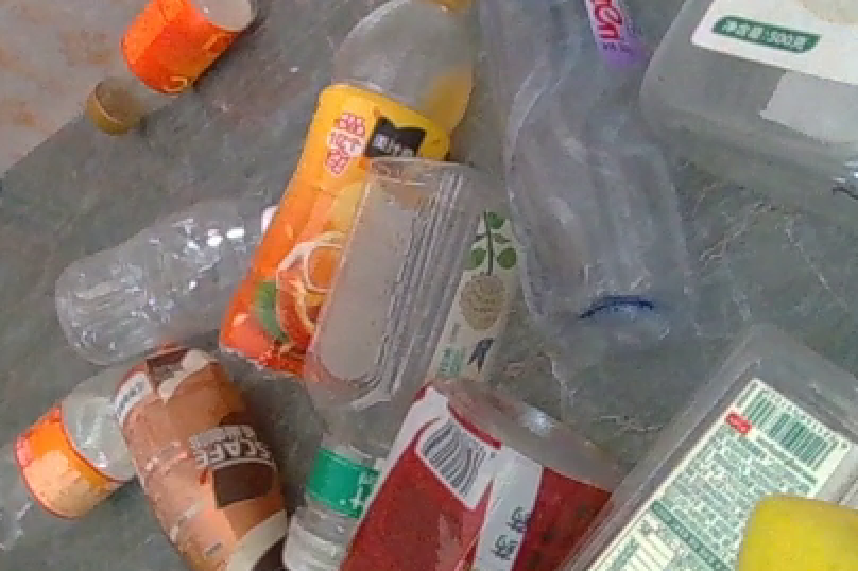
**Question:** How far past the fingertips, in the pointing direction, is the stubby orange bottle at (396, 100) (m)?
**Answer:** 0.269 metres ahead.

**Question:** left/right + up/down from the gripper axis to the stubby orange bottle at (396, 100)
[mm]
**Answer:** Move 30 millimetres to the right and 35 millimetres down.

